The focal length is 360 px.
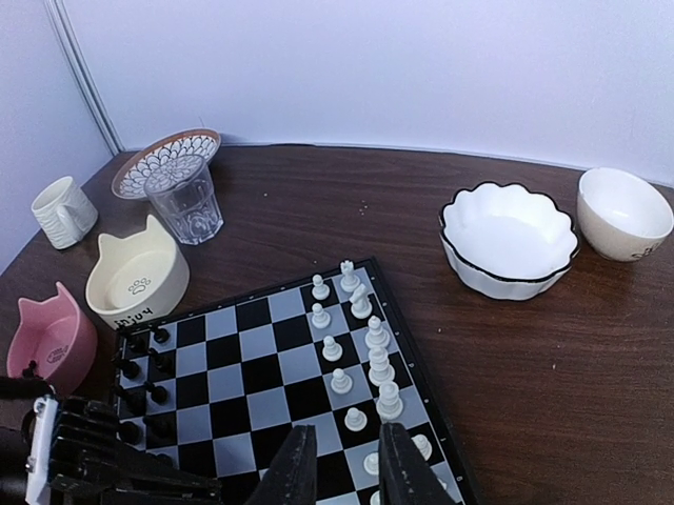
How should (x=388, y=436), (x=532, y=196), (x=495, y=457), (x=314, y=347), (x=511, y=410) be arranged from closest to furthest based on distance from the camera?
(x=388, y=436), (x=495, y=457), (x=511, y=410), (x=314, y=347), (x=532, y=196)

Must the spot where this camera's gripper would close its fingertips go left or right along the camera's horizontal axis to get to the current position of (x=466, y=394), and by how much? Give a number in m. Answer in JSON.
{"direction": "right", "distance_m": 0.095}

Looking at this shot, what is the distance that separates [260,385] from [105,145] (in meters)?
0.790

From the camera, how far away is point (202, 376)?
0.910ft

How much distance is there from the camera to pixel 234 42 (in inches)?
19.54

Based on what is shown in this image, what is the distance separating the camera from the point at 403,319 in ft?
0.970

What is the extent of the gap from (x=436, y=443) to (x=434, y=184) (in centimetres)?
32.2

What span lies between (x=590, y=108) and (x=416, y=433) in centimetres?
47.6

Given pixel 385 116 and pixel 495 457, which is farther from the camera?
pixel 385 116

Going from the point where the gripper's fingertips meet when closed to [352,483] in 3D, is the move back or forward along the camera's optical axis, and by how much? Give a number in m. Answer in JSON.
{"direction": "forward", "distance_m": 0.113}

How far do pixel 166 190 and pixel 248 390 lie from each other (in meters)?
0.238

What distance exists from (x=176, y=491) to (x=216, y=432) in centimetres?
7.7

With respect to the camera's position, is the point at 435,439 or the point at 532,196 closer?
the point at 435,439

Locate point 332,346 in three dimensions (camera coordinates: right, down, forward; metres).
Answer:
(-0.008, 0.074, 0.268)

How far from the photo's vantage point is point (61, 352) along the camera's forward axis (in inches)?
12.39

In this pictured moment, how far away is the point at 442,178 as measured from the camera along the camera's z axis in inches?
17.86

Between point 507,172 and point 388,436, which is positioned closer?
point 388,436

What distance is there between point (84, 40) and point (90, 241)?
480 millimetres

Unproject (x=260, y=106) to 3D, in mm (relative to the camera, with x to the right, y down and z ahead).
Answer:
(-140, -246, 572)

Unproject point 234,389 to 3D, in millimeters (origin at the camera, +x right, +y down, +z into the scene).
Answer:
(-87, 113, 265)

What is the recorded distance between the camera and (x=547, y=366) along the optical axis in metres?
0.255

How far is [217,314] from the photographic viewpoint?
0.324 metres

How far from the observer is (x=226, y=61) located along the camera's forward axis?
524mm

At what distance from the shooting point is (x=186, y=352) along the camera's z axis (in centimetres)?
29.6

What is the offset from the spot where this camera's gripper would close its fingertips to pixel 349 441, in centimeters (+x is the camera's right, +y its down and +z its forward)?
(0.3, 8.0, 13.5)

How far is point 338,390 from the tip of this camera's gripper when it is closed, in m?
0.168

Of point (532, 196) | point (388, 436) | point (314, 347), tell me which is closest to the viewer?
point (388, 436)
